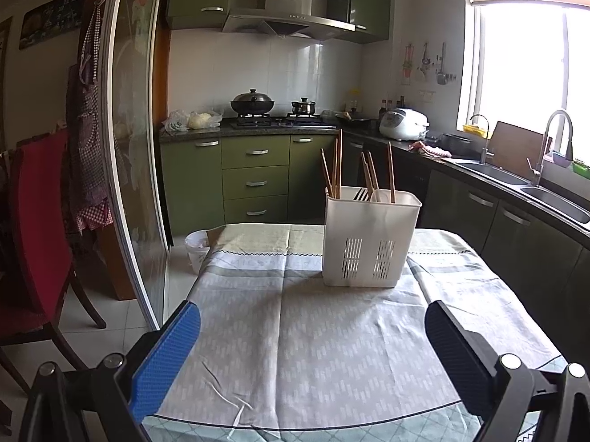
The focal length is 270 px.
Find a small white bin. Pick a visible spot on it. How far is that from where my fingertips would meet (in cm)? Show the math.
Where the fingertips would meet: pixel (311, 300), depth ≈ 13.1 cm
Small white bin: pixel (367, 236), depth ≈ 41.2 cm
Forward = object depth − fingertip depth = 41.2 − 13.1 = 28.1 cm
Right of the fingertips ≈ 8.4 cm
Down from the fingertips ≈ -2.2 cm
Total distance = √(forward² + right² + down²) = √(28.1² + 8.4² + (-2.2)²) = 29.4 cm
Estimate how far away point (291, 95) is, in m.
2.179
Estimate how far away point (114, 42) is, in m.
0.522
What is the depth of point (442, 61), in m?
1.542
